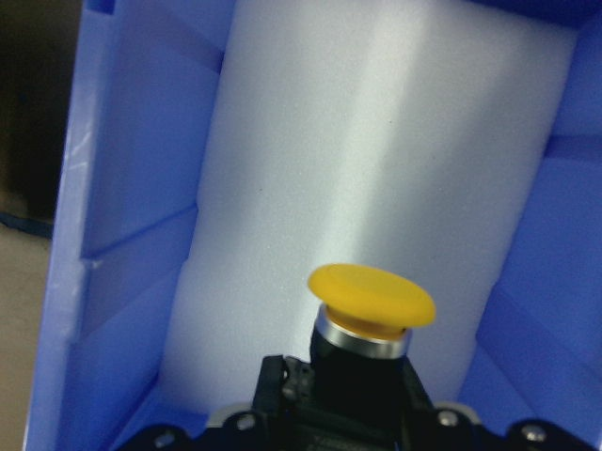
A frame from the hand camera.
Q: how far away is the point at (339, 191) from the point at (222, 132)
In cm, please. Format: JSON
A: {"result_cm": 7.4}
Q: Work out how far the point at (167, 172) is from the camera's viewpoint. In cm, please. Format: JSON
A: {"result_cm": 20.3}
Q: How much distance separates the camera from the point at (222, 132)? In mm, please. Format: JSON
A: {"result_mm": 249}
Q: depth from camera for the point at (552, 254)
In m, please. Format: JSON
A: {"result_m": 0.209}
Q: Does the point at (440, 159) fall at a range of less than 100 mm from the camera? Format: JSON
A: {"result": false}
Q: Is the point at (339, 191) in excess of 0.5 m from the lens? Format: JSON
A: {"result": false}
